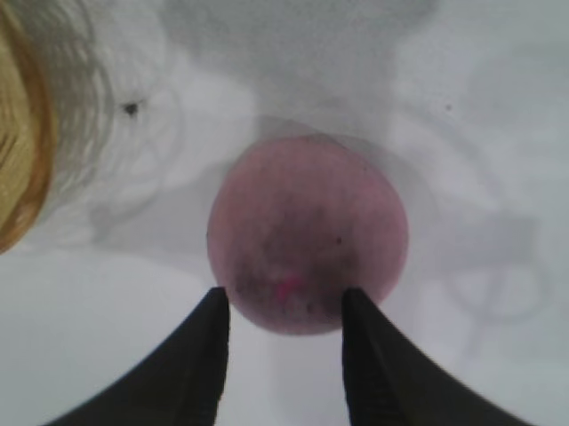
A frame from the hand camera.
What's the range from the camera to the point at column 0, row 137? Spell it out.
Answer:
One hundred forty-five millimetres
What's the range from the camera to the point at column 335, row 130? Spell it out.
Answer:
One hundred fifty-nine millimetres
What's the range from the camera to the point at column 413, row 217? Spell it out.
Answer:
One hundred sixty-eight millimetres
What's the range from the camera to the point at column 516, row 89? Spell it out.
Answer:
One hundred fifty-two millimetres
